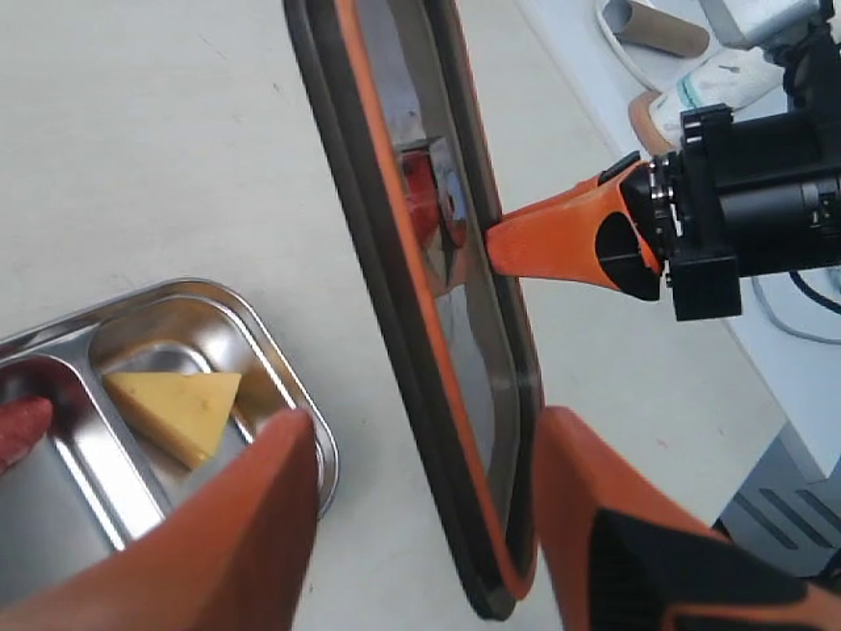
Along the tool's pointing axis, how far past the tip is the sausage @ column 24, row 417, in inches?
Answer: 6.7 inches ahead.
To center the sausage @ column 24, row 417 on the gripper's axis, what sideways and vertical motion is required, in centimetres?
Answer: It's 19.1 centimetres left and 9.7 centimetres down.
